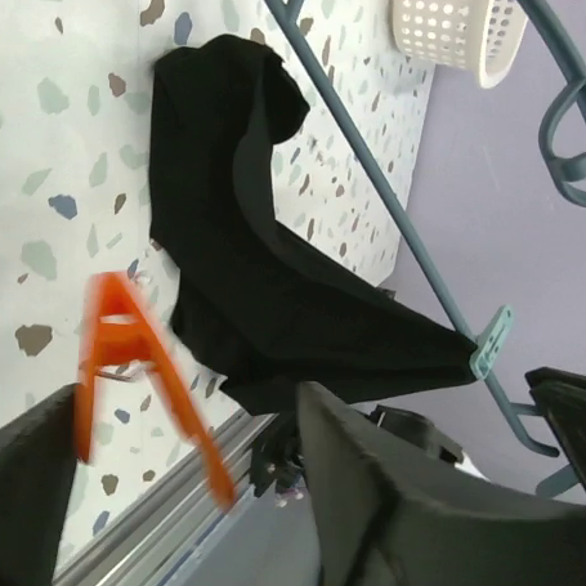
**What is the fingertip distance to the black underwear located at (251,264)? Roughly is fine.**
~133 mm

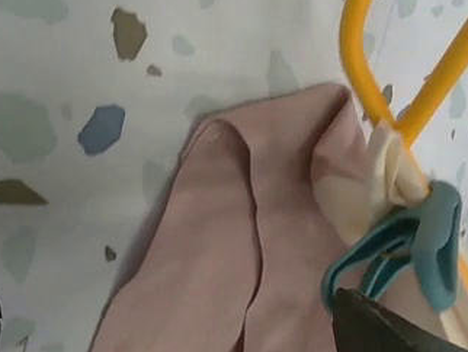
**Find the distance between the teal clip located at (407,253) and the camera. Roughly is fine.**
~154 mm

